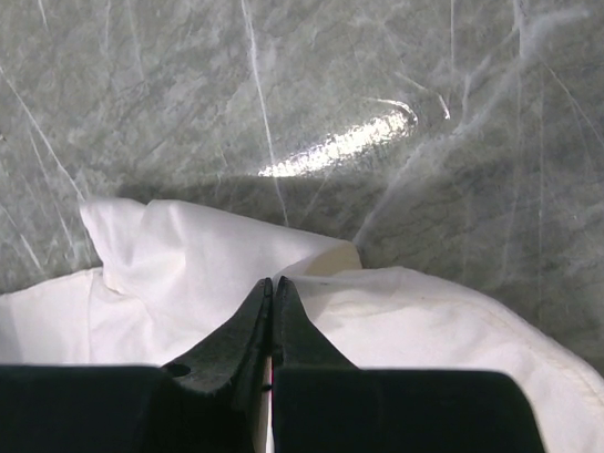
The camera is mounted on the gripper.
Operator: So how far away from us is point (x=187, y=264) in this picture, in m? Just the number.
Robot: 0.243
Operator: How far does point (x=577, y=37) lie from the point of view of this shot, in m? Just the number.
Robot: 0.160
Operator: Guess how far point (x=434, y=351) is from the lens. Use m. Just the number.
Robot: 0.217
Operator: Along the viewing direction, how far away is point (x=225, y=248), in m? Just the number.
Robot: 0.229
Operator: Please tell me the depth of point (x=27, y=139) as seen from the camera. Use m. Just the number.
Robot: 0.318
